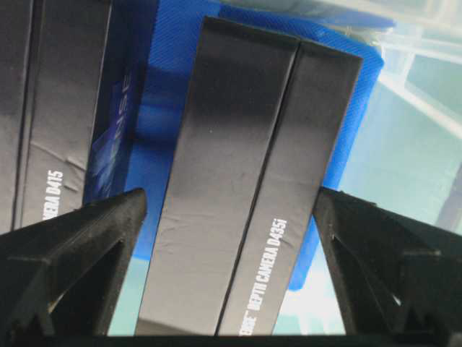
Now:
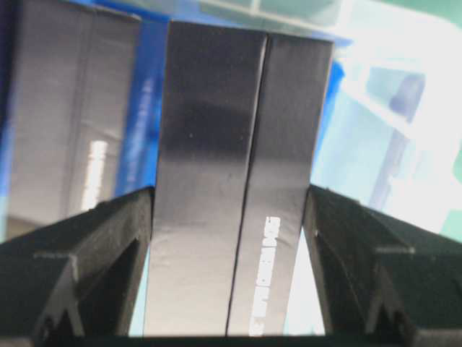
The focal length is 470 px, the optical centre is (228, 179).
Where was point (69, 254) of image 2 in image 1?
on the gripper
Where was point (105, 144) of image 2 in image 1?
[66, 172]
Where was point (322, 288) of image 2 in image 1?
moved
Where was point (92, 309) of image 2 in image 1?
on the gripper
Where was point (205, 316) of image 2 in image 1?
out of view
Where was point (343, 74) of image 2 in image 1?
[381, 63]
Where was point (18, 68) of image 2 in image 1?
out of view
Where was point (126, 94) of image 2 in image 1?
[94, 105]
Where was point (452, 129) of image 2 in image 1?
out of view
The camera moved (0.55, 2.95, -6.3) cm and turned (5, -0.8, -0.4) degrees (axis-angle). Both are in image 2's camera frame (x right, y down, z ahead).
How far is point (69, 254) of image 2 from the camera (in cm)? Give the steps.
In image 1: it moves with the camera, so can't triangulate
Depth ≈ 9.5 cm
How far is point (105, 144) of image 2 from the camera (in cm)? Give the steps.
In image 1: (66, 172)
Lens distortion: small
With the camera's turn undone = (66, 172) rotated by (-5, 0.8, 0.4) degrees = (73, 212)
Shift in y = 212 - 144 = 68 px
Pixels from centre = 212 - 179 = 33 px
Depth = (focal length * move down - pixels from centre * move ahead) / shift = (470 * 2.95 - 33 * (-6.3)) / 68 = (1386.5 - (-207.9)) / 68 = 1594.4 / 68 = 23.4 cm
